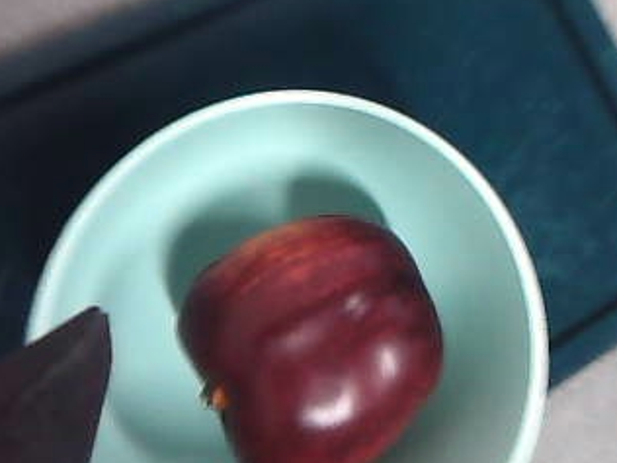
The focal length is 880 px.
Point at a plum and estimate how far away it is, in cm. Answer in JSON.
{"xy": [311, 350], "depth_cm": 21.0}
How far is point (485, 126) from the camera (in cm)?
29.2
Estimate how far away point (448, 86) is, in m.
0.292
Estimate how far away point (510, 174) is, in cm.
29.1
